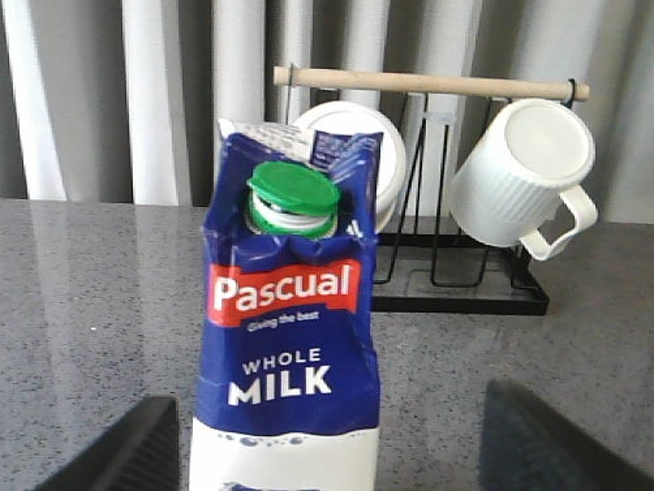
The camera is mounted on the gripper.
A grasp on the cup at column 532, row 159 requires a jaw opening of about 10cm.
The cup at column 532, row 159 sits 44cm from the camera.
